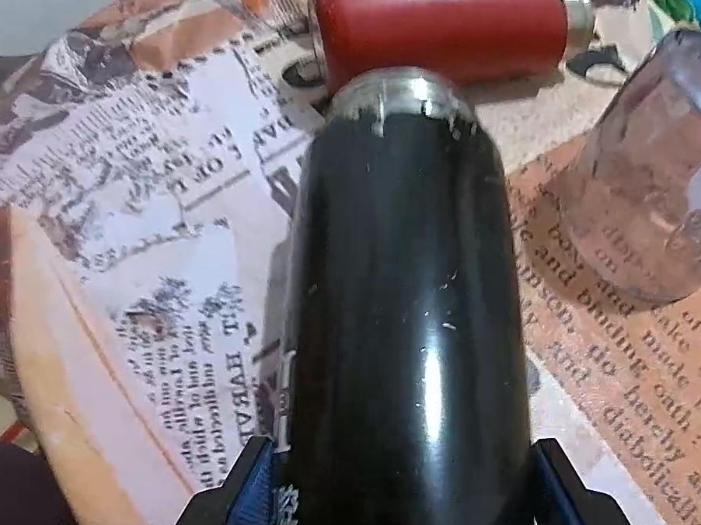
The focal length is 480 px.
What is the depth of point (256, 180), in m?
0.186
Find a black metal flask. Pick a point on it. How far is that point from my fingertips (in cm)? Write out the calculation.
Where the fingertips would meet: at (401, 462), depth ≈ 12.9 cm
Black metal flask: at (402, 504), depth ≈ 8.3 cm
Ahead = object depth − fingertip depth = 8.3 − 12.9 = -4.6 cm
Right of the fingertips ≈ 0.0 cm
Down from the fingertips ≈ -0.5 cm
Total distance = √(ahead² + right² + down²) = √((-4.6)² + 0.0² + (-0.5)²) = 4.6 cm
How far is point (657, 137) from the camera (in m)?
0.120
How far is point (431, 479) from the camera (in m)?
0.086
